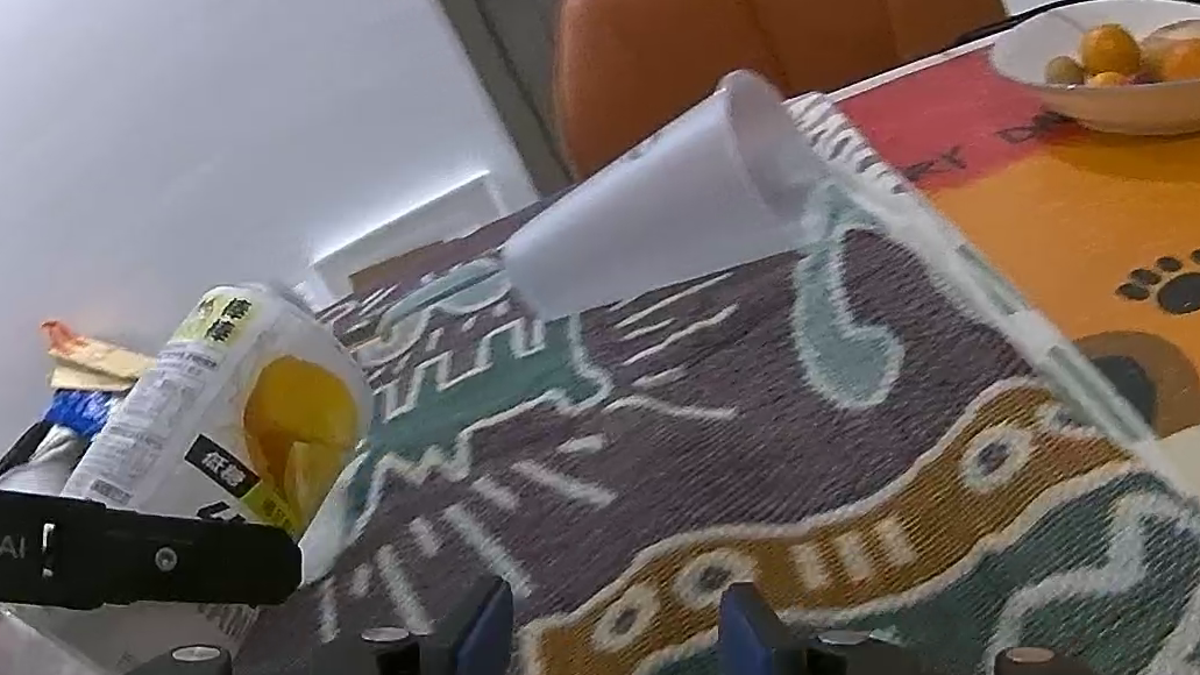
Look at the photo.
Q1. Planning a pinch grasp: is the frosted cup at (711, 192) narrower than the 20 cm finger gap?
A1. yep

